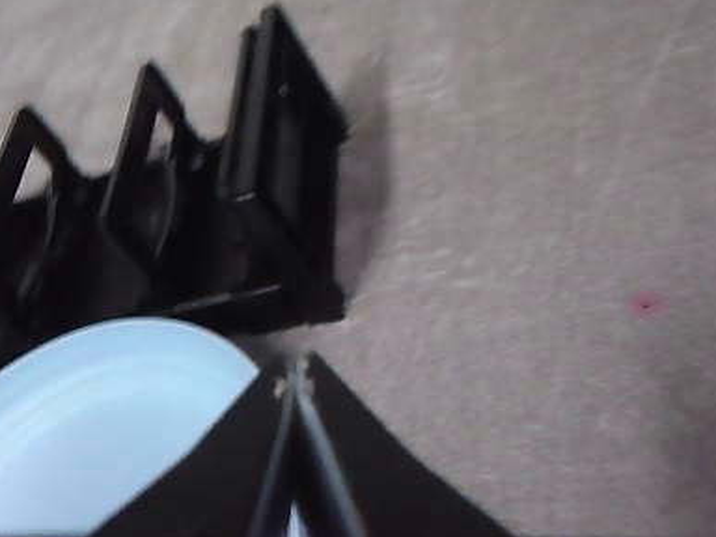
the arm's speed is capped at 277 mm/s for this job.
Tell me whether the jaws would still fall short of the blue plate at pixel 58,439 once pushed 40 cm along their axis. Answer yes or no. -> no
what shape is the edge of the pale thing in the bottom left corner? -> its visible edge is curved, like part of a circle.
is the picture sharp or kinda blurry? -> it's pretty blurry, with soft edges all over.
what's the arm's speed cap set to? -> 277 mm/s
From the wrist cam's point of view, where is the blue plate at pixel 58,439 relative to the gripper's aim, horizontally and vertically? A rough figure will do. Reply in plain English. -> 10 cm to the left and 15 cm down to line up with the blue plate at pixel 58,439.
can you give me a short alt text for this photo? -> a wrist camera view of dark gripper fingers near a pale plate and a black slotted rack on a brownish surface.
